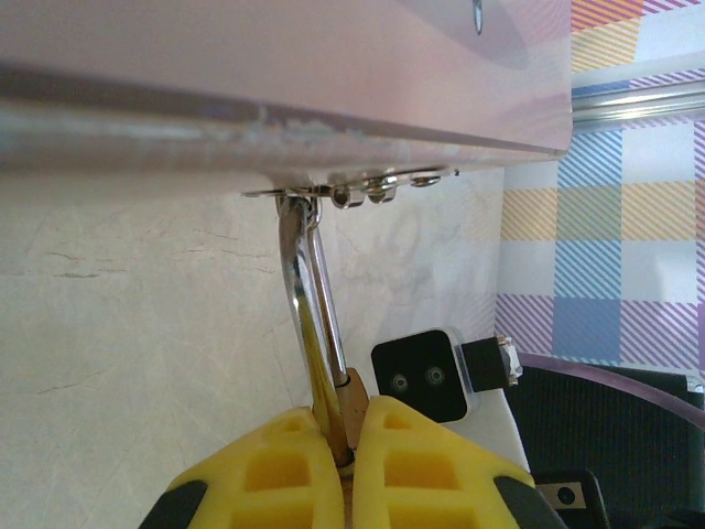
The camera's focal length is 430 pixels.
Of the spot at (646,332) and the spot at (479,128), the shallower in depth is the spot at (479,128).
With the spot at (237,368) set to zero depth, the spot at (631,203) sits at 48.0 centimetres.
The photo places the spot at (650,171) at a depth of 63.4 centimetres.
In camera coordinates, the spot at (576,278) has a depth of 64.8 centimetres.
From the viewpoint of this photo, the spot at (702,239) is 58.8 centimetres away.
